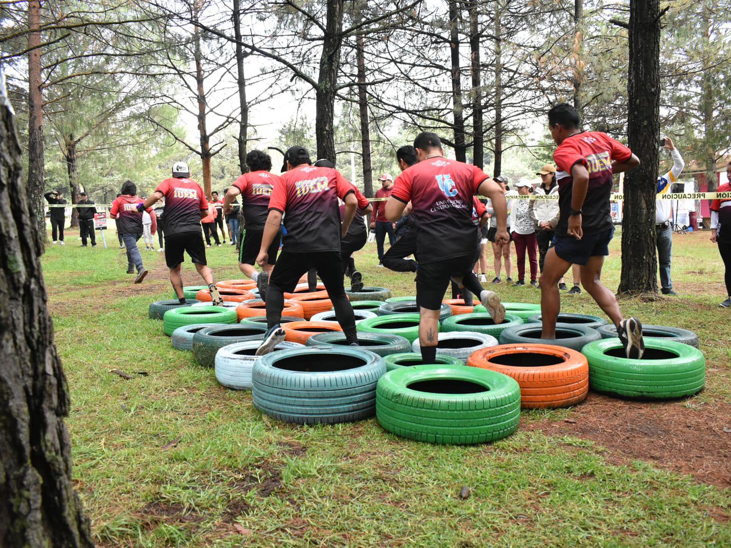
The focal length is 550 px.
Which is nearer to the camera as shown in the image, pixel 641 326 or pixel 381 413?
pixel 381 413

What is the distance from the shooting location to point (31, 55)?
16.4 meters

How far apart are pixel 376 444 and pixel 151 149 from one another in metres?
34.1

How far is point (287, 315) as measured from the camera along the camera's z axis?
6237 mm

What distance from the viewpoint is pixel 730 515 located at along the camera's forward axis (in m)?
2.31

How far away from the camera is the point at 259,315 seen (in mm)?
6198

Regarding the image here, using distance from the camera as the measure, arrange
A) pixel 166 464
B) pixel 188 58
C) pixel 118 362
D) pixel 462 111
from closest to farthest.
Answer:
1. pixel 166 464
2. pixel 118 362
3. pixel 188 58
4. pixel 462 111

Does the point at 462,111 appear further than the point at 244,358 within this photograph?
Yes

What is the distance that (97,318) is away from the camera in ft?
24.5

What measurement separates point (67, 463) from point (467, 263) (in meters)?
3.07

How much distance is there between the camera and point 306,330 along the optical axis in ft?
18.5

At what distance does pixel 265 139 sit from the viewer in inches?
757

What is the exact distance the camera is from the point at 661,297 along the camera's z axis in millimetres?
7693

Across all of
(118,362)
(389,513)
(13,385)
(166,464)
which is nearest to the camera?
(13,385)

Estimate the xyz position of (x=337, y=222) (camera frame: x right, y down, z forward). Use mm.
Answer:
(-252, -459, 4910)

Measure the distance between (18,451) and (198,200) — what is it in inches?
240

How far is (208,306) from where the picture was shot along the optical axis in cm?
671

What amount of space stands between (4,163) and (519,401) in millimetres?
2848

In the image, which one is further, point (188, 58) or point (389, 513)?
point (188, 58)

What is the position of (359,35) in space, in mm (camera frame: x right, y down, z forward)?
(-105, -4210, 9638)

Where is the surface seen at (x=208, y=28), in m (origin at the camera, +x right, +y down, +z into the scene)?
(-2.63, -4.13, 9.24)

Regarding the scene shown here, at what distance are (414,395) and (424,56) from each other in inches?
371

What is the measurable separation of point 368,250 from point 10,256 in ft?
56.4
